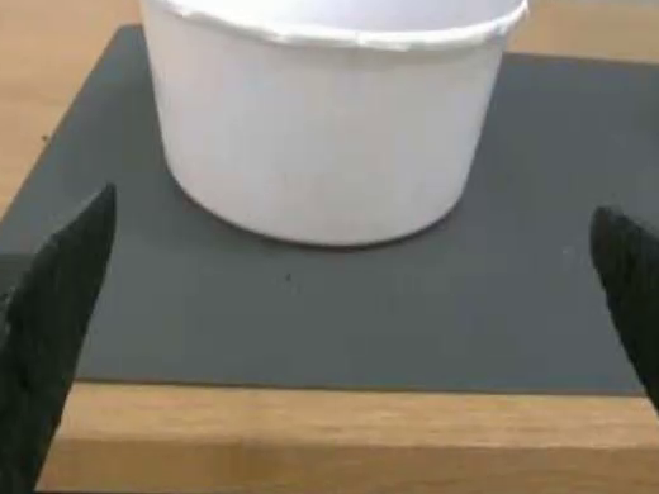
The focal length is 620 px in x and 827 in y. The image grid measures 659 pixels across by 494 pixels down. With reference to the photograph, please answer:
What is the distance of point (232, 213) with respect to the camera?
13.09 inches

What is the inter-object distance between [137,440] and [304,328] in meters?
0.086

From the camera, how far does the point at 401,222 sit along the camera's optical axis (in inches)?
13.57

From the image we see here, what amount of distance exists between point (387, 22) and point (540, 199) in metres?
0.143

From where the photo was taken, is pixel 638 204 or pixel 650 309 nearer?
pixel 650 309

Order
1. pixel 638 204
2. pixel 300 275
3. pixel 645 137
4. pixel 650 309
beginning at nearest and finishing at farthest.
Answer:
pixel 650 309
pixel 300 275
pixel 638 204
pixel 645 137

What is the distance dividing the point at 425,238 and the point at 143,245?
0.519 feet

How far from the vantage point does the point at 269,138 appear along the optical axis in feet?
0.987

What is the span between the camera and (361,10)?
45.2 cm

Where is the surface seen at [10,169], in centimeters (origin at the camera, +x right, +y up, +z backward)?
(-19.8, 3.6, -37.4)

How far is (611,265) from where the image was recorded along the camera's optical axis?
0.123 metres

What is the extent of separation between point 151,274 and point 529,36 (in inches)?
20.17

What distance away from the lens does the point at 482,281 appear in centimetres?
33.6

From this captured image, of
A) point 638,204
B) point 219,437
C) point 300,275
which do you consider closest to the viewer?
point 219,437

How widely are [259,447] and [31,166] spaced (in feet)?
0.731

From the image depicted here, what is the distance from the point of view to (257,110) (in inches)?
11.54

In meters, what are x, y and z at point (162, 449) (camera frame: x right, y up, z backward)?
(-0.069, -0.063, -0.256)

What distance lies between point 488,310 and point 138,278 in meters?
0.179

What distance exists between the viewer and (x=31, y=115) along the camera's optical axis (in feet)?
1.401

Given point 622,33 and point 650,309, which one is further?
point 622,33

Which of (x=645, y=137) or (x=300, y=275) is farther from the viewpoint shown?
(x=645, y=137)

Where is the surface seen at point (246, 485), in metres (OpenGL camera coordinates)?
(-0.036, -0.077, -0.268)

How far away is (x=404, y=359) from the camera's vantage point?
29.0cm
